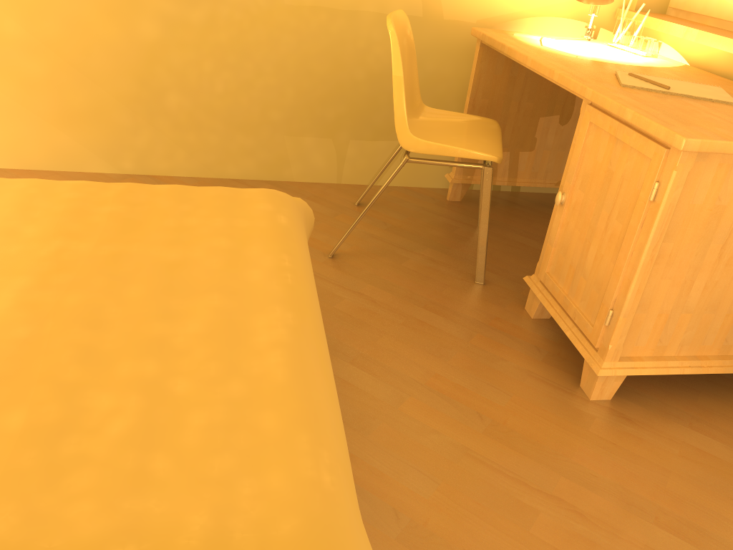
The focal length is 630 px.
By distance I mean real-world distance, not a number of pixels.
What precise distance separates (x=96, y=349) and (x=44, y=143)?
75.4 inches

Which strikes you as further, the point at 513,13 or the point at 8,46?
the point at 513,13

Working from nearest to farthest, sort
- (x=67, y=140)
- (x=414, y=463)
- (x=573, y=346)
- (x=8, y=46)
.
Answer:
(x=414, y=463) → (x=573, y=346) → (x=8, y=46) → (x=67, y=140)

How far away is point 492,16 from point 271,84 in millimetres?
940

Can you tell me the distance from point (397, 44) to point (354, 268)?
73cm

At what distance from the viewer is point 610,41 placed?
2498mm

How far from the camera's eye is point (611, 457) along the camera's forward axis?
150 cm

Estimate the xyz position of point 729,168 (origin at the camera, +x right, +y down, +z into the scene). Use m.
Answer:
(0.81, -0.24, 1.41)

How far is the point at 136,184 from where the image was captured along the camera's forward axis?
151 centimetres

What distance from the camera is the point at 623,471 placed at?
1461 millimetres

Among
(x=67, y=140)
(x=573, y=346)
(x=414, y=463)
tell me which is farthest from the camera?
(x=67, y=140)

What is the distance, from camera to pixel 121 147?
2591 millimetres

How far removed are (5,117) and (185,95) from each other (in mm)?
690

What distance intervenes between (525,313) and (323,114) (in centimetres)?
123

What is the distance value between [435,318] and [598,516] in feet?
2.52

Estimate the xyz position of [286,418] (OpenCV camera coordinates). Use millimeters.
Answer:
(-109, 197, 869)

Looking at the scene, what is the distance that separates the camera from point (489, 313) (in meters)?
2.01

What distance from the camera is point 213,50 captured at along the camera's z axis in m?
2.47

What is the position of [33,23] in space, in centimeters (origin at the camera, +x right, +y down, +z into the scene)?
(-122, -92, 232)

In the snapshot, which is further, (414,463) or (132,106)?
(132,106)

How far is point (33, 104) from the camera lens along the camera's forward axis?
8.05ft

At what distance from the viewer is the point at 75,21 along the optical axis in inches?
92.1
